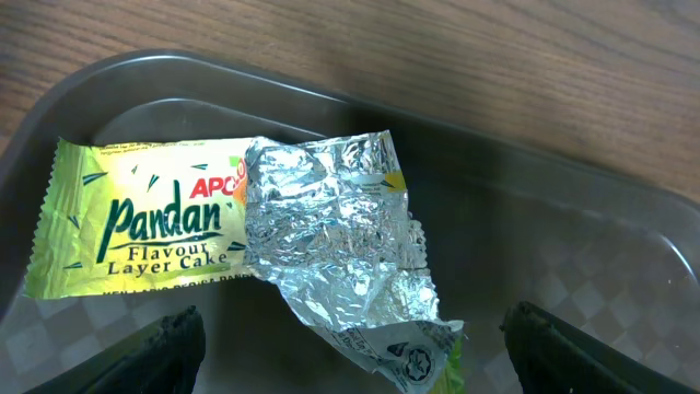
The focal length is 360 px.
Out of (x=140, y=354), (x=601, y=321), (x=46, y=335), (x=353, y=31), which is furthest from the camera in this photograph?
(x=353, y=31)

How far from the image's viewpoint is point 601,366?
0.061 metres

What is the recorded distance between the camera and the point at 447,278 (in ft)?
0.479

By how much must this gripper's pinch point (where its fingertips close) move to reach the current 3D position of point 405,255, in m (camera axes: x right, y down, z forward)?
(0.020, -0.012, 0.035)

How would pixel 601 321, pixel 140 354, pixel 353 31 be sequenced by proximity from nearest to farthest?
pixel 140 354
pixel 601 321
pixel 353 31

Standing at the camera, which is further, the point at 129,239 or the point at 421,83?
the point at 421,83

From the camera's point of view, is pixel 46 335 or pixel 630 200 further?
pixel 630 200

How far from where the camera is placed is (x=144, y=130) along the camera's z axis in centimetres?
14.4

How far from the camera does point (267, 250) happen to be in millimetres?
131

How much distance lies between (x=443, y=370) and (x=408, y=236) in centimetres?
5.0

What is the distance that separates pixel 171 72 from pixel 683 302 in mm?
243

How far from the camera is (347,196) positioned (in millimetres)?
139

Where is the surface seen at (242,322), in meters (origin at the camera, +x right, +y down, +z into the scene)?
(-0.041, 0.046, 0.131)

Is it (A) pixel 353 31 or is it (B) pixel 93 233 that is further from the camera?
(A) pixel 353 31

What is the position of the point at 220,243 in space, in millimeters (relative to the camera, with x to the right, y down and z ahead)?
(-48, 17, 129)

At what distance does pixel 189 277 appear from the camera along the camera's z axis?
0.124m

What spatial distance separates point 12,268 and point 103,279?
37 millimetres

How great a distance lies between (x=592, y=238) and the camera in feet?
0.524

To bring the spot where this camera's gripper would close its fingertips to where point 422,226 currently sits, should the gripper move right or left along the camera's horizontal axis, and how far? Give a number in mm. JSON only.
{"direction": "right", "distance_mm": 30}

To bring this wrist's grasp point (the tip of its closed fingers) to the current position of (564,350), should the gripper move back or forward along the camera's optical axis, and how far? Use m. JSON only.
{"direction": "back", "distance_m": 0.027}

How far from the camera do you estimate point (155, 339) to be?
77 millimetres

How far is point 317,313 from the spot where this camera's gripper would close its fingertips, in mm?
9

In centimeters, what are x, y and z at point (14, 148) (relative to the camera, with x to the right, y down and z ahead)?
(-11.6, -1.7, 12.1)

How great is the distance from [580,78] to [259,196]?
0.176 metres

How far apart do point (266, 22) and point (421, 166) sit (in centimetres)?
10.1

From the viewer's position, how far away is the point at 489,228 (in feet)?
0.506

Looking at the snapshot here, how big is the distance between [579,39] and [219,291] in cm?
22.2
